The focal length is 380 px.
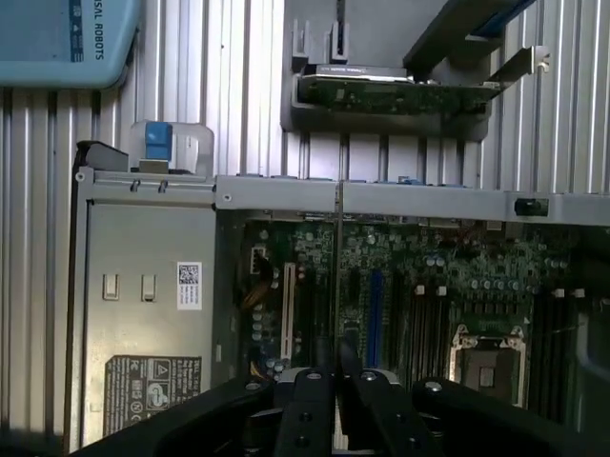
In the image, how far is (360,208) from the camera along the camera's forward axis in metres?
0.199

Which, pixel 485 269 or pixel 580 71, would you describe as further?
pixel 580 71

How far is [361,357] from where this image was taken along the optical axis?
1.164 feet

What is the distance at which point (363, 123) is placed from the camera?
0.364m

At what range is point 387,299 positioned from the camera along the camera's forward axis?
1.162 feet

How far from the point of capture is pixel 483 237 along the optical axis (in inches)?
14.10

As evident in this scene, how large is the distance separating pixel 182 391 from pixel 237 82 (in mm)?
279

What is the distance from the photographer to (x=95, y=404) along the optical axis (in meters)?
0.195

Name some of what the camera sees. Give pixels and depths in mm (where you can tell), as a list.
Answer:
- silver boxy power supply [144,305]: 196 mm
- ram [338,287]

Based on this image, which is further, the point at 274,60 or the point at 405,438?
the point at 274,60

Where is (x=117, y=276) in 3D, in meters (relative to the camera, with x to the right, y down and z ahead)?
(-0.097, 0.023, 0.194)

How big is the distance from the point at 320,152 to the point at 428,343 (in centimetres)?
21.0

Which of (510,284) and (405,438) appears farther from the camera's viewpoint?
(510,284)

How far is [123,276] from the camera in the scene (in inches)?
7.66

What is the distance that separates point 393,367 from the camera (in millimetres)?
354

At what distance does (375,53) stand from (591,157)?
24.8 centimetres

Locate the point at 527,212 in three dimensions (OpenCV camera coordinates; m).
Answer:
(0.123, -0.011, 0.205)

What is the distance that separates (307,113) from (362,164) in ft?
0.242
